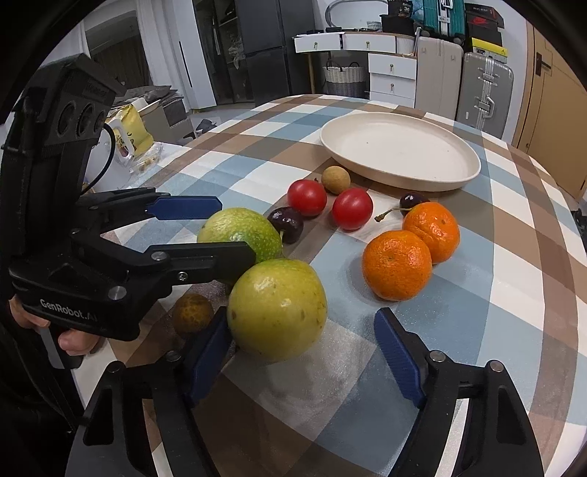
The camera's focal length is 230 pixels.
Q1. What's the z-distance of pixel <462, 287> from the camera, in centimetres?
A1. 15.1 centimetres.

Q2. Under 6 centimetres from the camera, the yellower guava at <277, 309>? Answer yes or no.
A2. No.

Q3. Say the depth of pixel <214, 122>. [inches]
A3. 88.5 inches.

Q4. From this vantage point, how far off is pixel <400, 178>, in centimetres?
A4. 20.2 centimetres.

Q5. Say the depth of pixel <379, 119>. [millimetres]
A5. 329 millimetres.

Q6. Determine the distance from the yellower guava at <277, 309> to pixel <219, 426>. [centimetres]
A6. 10.1 centimetres.

